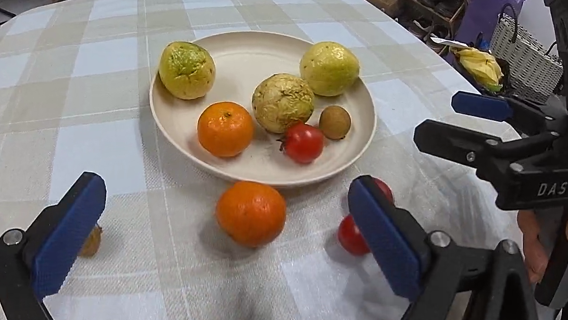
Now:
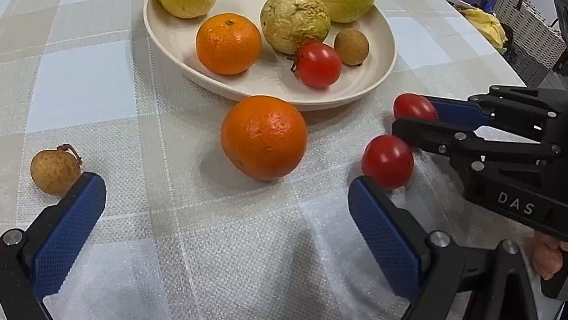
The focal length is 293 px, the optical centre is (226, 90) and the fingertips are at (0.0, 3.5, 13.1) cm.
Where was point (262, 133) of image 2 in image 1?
[247, 214]
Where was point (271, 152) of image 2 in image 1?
[256, 227]
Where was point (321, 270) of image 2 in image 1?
[300, 318]
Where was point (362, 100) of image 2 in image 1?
[342, 172]
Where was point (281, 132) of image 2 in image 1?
[263, 213]
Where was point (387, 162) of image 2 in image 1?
[357, 229]
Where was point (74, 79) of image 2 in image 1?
[89, 154]
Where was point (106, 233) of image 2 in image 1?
[122, 287]
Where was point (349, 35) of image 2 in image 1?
[331, 114]
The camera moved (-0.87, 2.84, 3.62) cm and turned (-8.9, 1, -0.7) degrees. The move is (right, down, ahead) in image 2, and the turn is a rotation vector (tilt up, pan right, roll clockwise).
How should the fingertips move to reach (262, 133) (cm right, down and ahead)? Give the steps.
In image 1: (247, 214)
Lens distortion: too large to triangulate
Depth ≈ 14.5 cm
Right of the camera = (x − centre x) × depth / focal length = (262 − 226) × 14.5 / 293 = 1.8 cm
Down from the camera = (y − centre y) × depth / focal length = (133 − 90) × 14.5 / 293 = 2.1 cm
Offset = (right, down, depth) − fingertips = (1.8, 2.1, 14.5) − (0.0, 3.5, 13.1) = (1.8, -1.4, 1.4) cm
If I closed now, would that point be between the fingertips? no
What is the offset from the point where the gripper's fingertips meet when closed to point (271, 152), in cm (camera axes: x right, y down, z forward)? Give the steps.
In image 1: (256, 227)
Lens distortion: large, but it has little effect on this depth
Without the rotation = (256, 227) rotated by (8.9, -1, 0.7) degrees = (248, 175)
Disparity in x = 248 − 271 = -23 px
Pixels from centre = 248 − 226 = 22 px
Depth = (focal length × move right − pixels from centre × move ahead) / disparity = (293 × (-0.87) − 22 × 3.62) / (-23) = (-254.91 − 79.64) / (-23) = -334.55 / (-23) = 14.5 cm
Right of the camera = (x − centre x) × depth / focal length = (271 − 226) × 14.5 / 293 = 2.2 cm
Down from the camera = (y − centre y) × depth / focal length = (152 − 90) × 14.5 / 293 = 3.1 cm
Offset = (right, down, depth) − fingertips = (2.2, 3.1, 14.5) − (0.0, 3.5, 13.1) = (2.2, -0.4, 1.4) cm
If I closed now, would that point be between the fingertips? no
